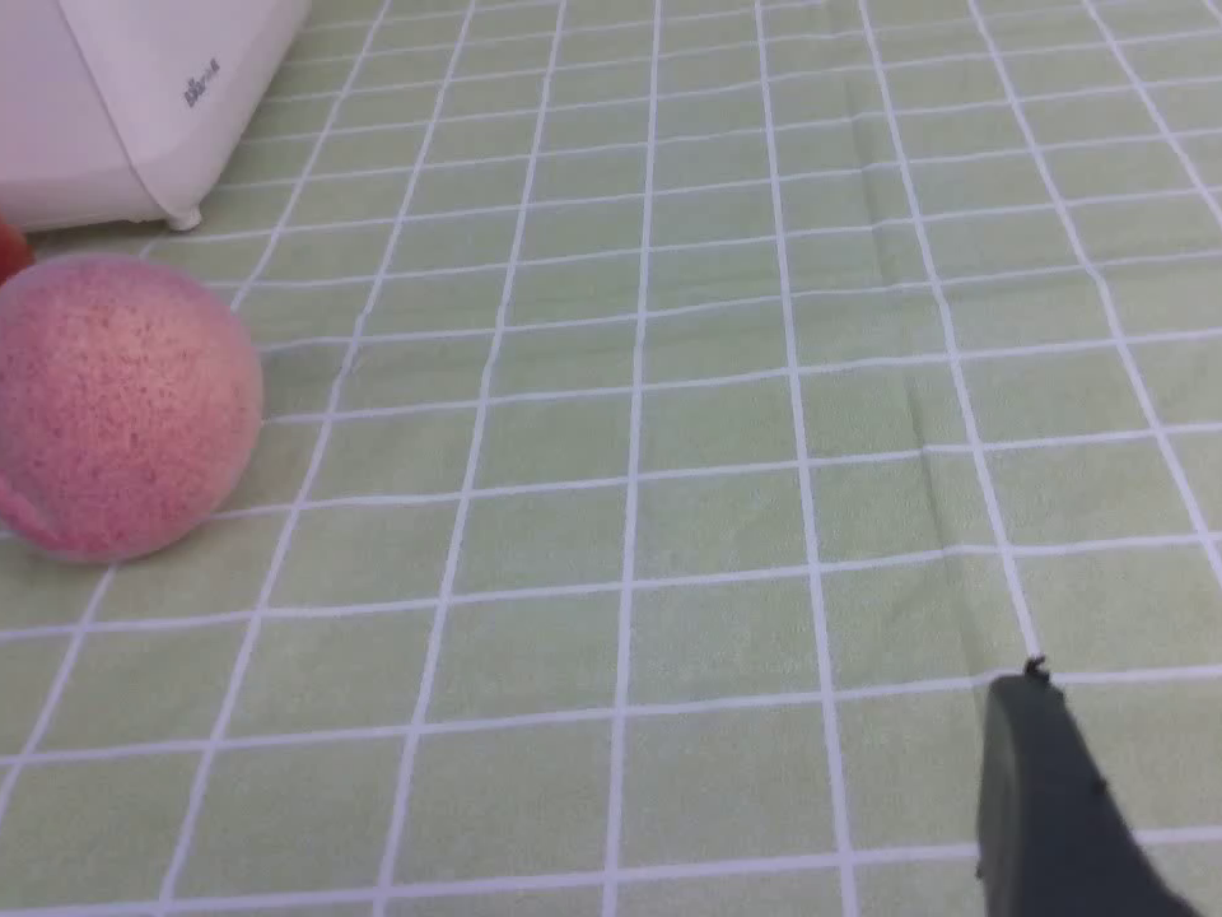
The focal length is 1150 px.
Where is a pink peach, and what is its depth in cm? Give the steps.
Location: (103, 386)
Endpoints: (17, 533), (190, 278)
Size in the image = √((190 - 17)² + (533 - 278)²) = 308 px
Physical size ≈ 7.8 cm
Depth = focal length × physical size / size in the image = 1150 × 7.8 / 308 = 29.1 cm
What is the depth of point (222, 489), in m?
0.310
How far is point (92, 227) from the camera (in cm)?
45.1
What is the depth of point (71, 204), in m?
0.417
